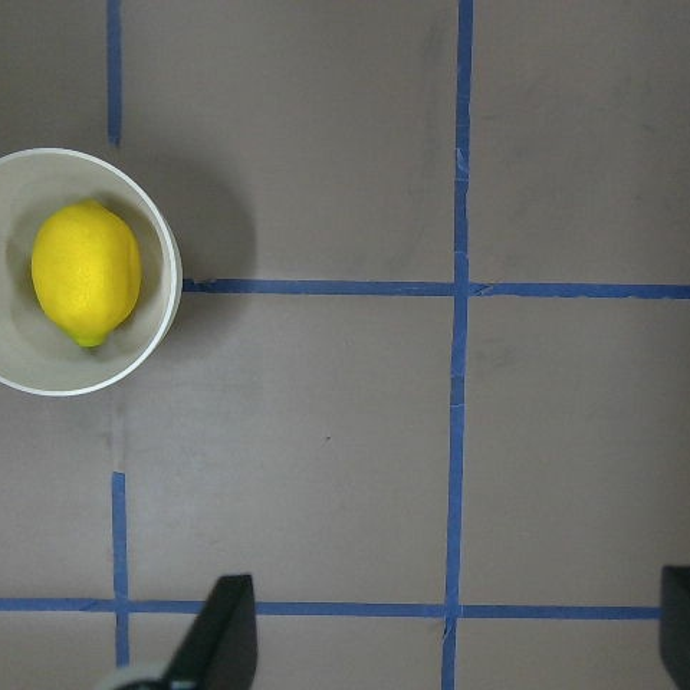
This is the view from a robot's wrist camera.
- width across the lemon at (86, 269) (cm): 7.6
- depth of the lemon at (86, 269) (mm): 422
